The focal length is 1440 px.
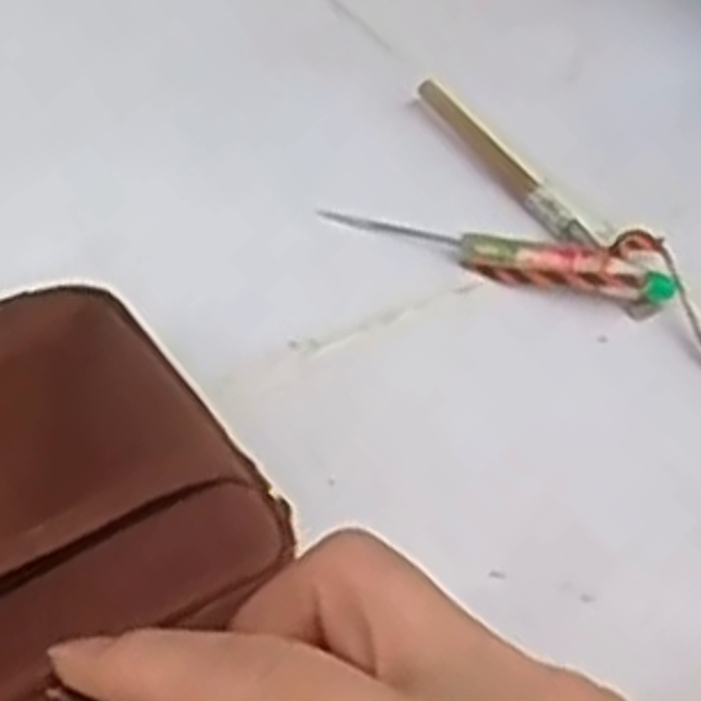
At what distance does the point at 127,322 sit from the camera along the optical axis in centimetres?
37.9

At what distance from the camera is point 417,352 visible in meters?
0.465

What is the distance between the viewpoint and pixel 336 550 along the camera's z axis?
285 millimetres

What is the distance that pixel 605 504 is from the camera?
17.10 inches

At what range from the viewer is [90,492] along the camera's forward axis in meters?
0.323

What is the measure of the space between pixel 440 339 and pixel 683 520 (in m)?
0.093

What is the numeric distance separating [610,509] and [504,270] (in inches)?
3.78

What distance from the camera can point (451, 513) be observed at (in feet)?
1.384

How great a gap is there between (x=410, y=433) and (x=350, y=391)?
23 mm

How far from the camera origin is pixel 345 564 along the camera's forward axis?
281 mm

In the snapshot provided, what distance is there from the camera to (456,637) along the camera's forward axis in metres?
0.272

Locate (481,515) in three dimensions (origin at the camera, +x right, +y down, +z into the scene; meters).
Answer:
(0.037, 0.046, 0.423)

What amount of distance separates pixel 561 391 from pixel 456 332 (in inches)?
1.52

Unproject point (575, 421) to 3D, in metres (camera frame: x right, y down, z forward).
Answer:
(0.069, 0.021, 0.458)

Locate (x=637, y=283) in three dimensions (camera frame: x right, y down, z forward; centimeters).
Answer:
(9.5, -2.3, 48.5)

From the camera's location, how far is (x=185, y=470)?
33.1 centimetres

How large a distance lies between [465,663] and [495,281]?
0.794ft
